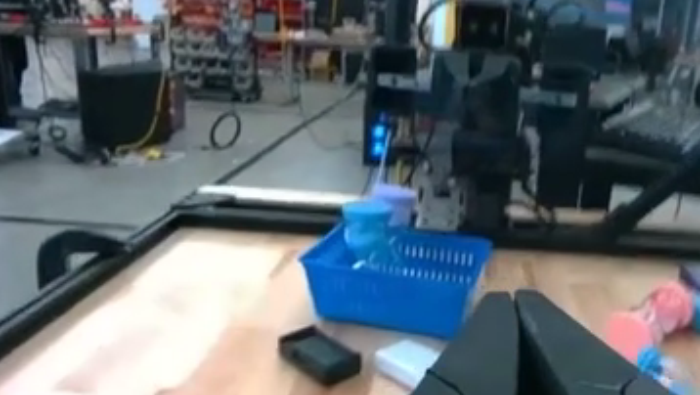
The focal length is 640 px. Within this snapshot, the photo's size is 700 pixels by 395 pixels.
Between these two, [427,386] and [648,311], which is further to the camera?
[648,311]

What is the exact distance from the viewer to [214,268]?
0.668 meters

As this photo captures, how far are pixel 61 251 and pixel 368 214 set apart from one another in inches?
12.33

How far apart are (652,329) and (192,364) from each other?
1.171 feet

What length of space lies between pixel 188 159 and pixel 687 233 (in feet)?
13.271

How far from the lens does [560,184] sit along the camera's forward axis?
1.023 meters

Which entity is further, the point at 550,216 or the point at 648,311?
the point at 550,216

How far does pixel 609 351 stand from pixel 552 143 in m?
0.986

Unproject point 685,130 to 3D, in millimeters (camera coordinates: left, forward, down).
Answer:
(-581, 1022, -118)

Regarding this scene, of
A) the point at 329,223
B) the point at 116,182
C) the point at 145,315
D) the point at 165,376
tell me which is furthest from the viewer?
the point at 116,182

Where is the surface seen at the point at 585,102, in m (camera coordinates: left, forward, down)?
(-0.202, 0.520, -0.082)

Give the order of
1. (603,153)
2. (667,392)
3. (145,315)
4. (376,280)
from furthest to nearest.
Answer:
1. (603,153)
2. (145,315)
3. (376,280)
4. (667,392)

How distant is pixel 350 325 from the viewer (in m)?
0.553

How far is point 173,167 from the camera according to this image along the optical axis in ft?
14.028

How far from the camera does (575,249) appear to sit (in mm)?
718

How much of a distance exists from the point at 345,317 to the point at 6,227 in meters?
3.071

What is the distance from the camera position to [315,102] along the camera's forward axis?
5.783m

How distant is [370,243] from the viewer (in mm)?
546

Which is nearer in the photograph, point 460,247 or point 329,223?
point 460,247

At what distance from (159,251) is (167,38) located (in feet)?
16.003

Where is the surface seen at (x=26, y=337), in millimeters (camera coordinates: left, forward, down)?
(246, 533, 109)

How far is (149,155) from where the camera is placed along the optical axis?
451.5 centimetres

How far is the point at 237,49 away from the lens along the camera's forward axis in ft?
17.692
